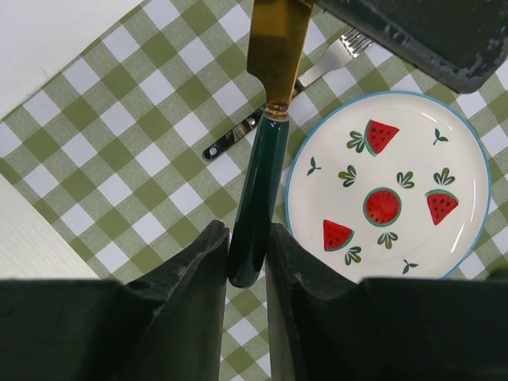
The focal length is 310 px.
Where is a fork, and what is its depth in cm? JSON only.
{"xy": [350, 45], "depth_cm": 29.6}
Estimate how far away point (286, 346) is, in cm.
7.2
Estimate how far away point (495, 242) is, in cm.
33.7
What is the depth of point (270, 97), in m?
0.107
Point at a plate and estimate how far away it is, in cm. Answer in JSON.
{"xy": [389, 190], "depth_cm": 31.4}
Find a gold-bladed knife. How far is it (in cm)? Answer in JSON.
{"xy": [279, 24], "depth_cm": 9.3}
